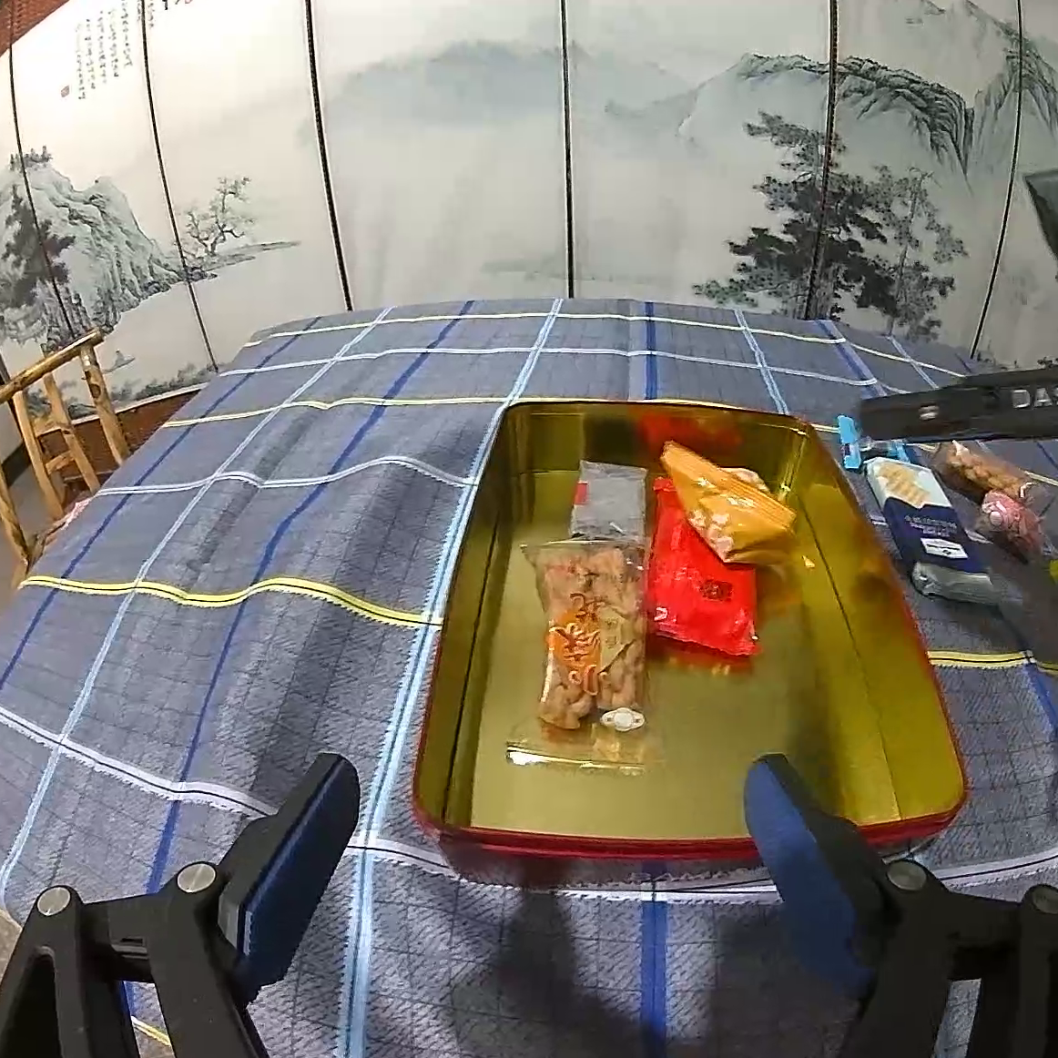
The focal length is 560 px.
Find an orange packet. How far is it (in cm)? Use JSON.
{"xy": [726, 506], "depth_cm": 24.0}
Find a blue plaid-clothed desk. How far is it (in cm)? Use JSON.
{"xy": [193, 556], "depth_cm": 29.5}
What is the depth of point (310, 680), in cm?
22.3
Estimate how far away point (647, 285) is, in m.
0.99
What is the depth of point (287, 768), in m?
0.20
